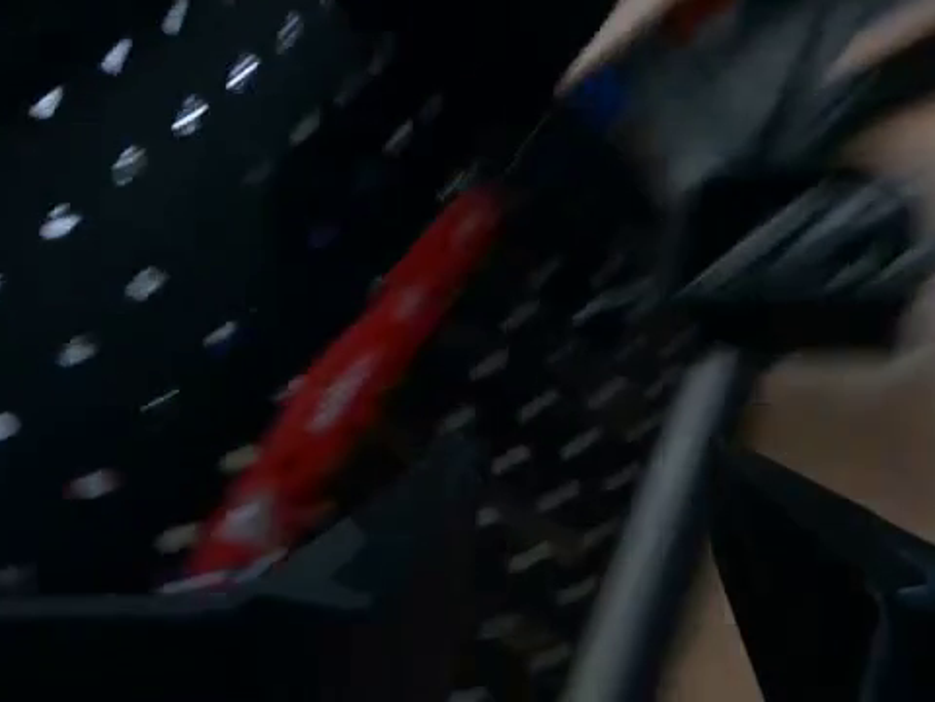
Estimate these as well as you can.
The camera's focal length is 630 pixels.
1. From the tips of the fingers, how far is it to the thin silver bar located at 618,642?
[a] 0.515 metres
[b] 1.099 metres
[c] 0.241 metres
c
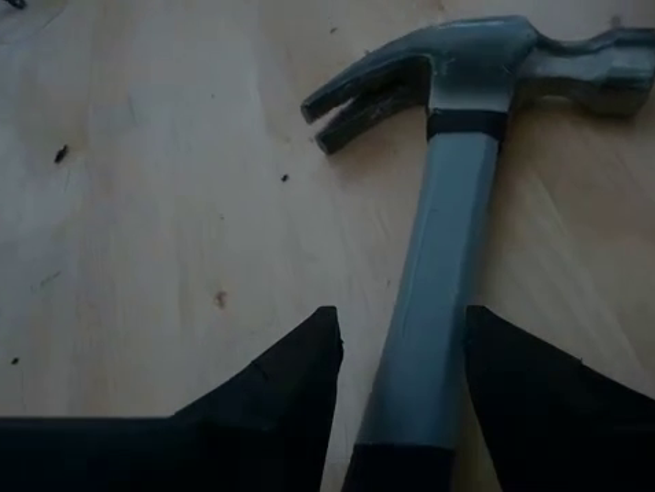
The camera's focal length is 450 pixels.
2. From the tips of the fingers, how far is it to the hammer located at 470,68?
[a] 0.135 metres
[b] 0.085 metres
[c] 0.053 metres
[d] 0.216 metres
b
